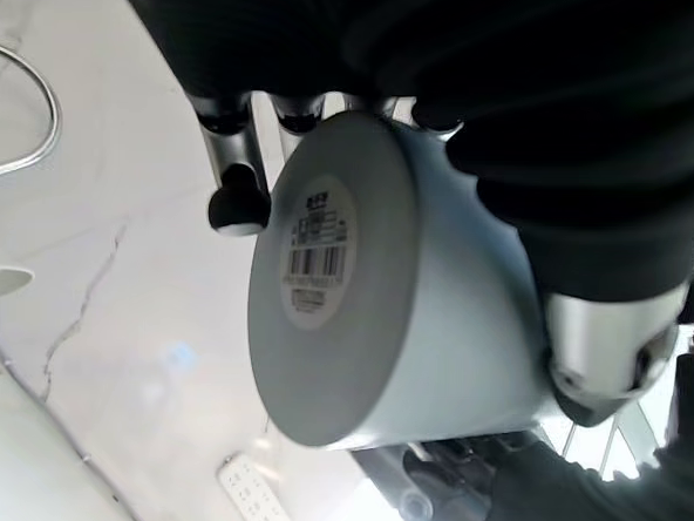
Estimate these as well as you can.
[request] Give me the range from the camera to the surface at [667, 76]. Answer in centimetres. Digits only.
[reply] 4.1
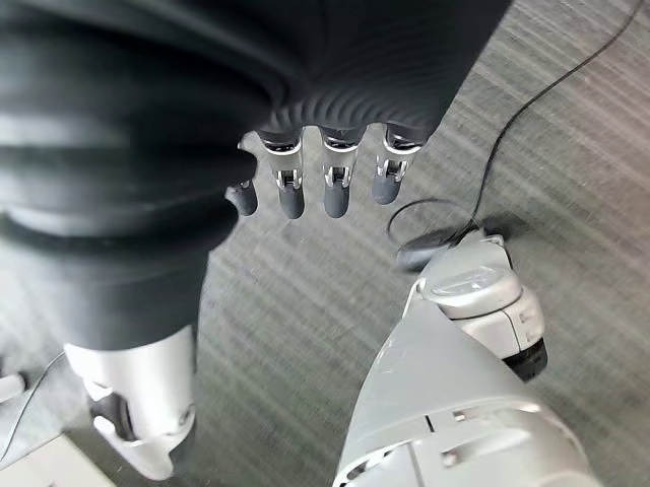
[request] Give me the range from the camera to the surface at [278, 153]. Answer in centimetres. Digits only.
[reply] 14.4
